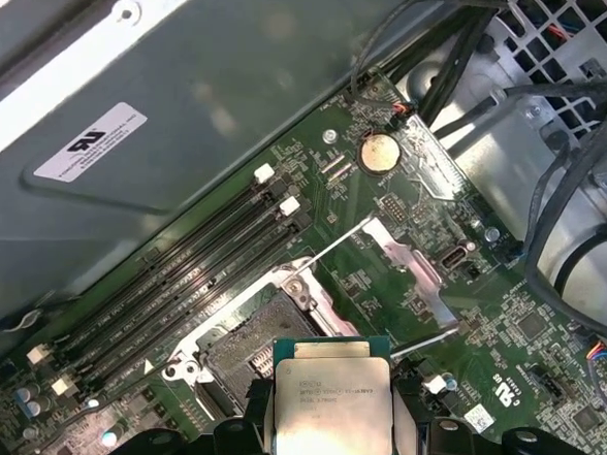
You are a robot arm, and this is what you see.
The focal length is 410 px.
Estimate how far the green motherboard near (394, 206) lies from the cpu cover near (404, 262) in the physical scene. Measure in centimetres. That's roughly 3cm.
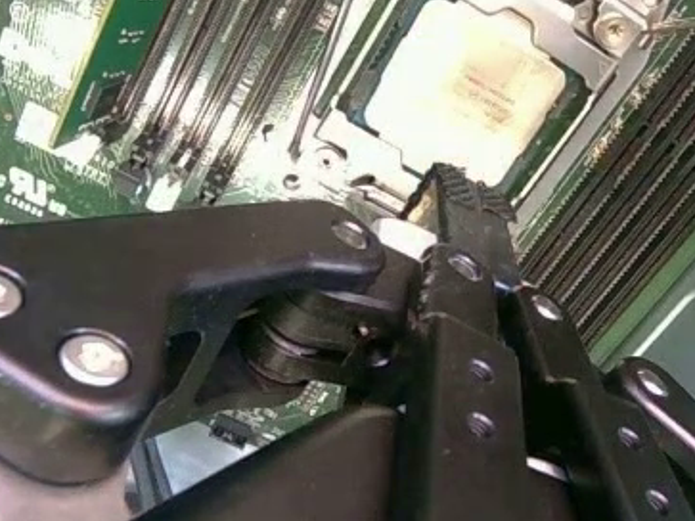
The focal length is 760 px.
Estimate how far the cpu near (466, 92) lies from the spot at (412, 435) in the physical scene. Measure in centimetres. That's roughly 14cm.
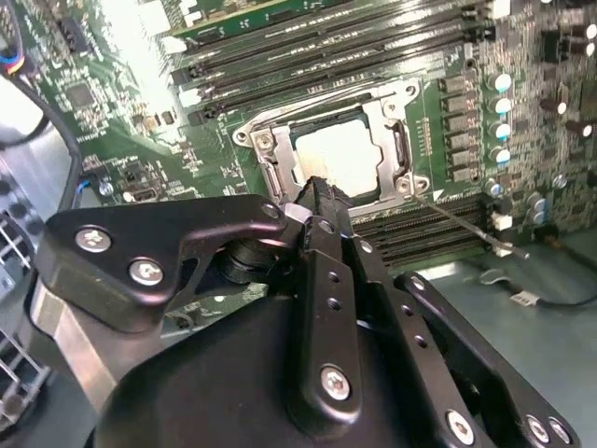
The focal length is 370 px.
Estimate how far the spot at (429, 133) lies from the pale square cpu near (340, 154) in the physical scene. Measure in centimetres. That's roughly 5cm.
